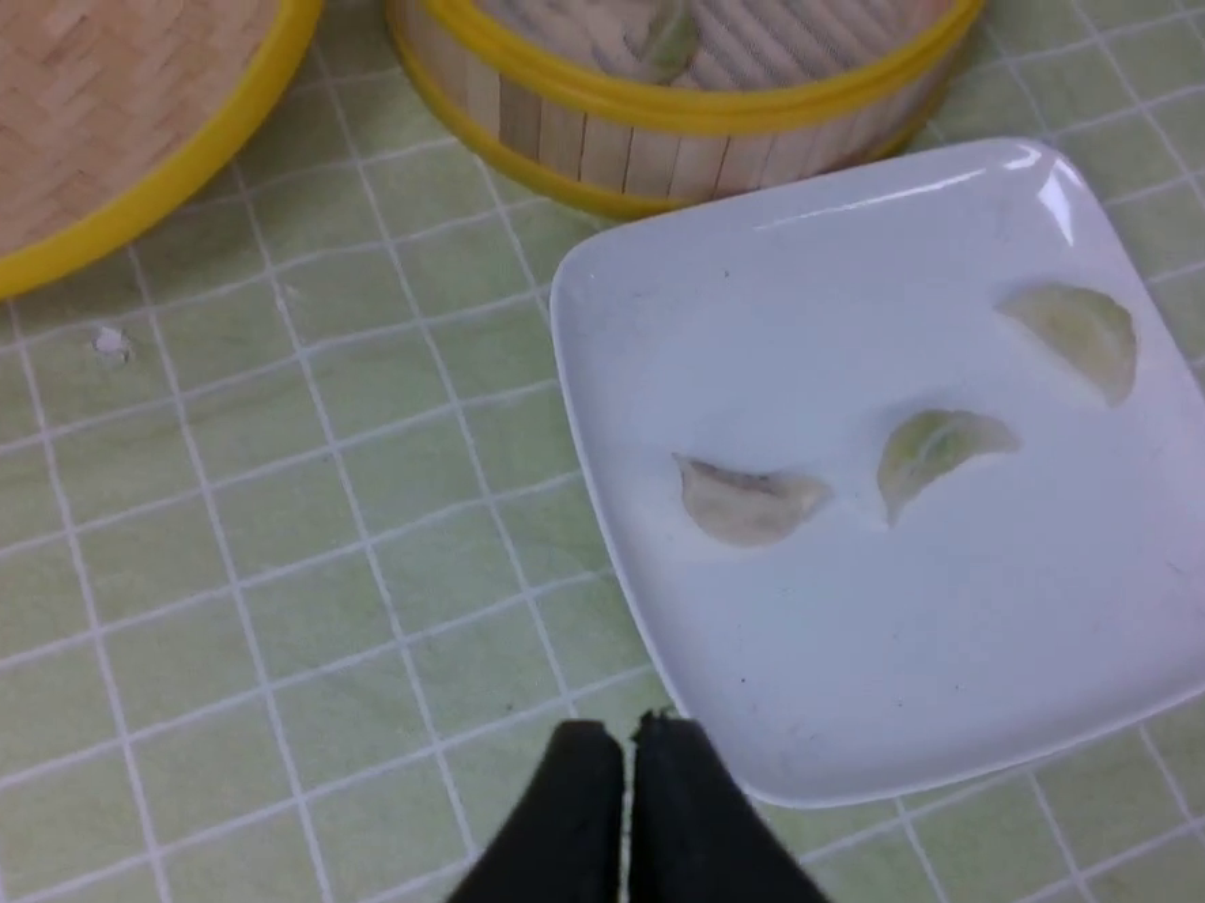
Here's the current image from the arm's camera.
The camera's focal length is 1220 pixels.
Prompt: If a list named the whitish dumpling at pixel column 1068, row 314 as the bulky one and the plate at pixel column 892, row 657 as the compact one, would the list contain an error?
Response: yes

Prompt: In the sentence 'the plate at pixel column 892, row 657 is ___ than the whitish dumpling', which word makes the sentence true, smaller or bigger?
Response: bigger

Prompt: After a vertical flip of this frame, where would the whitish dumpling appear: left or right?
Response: right

